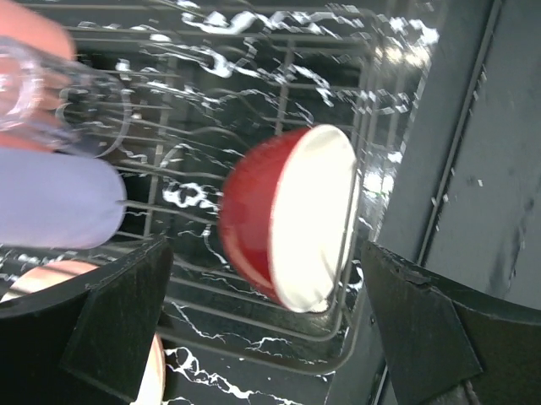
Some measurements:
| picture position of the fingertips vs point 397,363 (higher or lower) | higher |
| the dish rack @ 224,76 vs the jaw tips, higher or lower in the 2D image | higher |
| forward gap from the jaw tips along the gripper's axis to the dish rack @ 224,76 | 21 cm |
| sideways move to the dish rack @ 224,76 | left by 4 cm |
